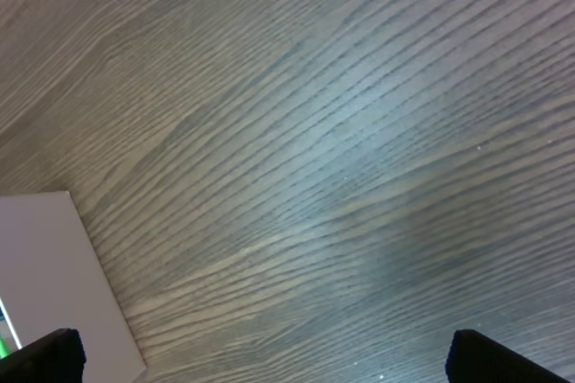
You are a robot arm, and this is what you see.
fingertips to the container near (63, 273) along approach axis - 19.8 centimetres
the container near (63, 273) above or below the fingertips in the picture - Above
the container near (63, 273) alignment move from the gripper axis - Left: 16.6 centimetres, then down: 10.9 centimetres
